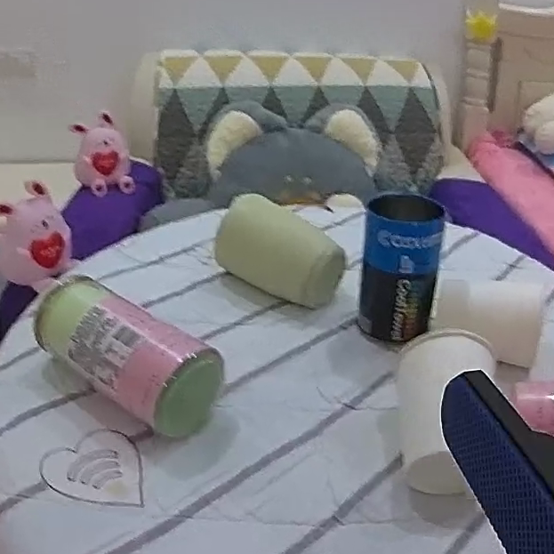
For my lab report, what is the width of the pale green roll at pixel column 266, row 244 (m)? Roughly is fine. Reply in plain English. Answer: Looks like 0.07 metres.
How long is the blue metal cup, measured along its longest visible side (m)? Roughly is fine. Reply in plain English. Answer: 0.12 metres.
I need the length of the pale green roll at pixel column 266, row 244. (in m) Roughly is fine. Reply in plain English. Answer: Roughly 0.12 metres at its longest.
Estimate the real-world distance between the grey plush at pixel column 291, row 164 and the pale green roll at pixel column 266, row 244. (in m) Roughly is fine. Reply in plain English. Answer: I'd say 0.64 metres.
